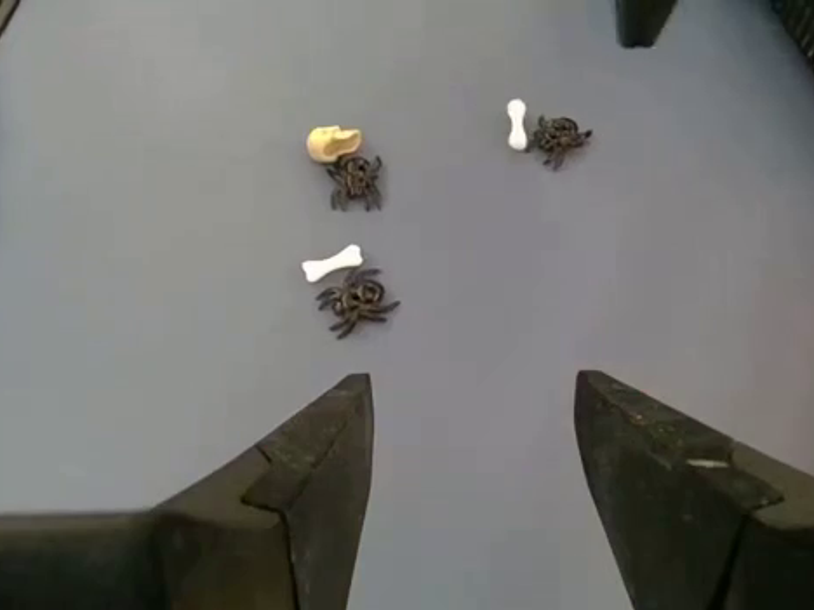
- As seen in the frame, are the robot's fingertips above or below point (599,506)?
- above
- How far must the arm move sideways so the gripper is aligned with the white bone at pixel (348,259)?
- 0.041 m left
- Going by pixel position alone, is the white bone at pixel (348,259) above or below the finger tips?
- above
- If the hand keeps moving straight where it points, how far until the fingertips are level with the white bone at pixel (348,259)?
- about 0.139 m
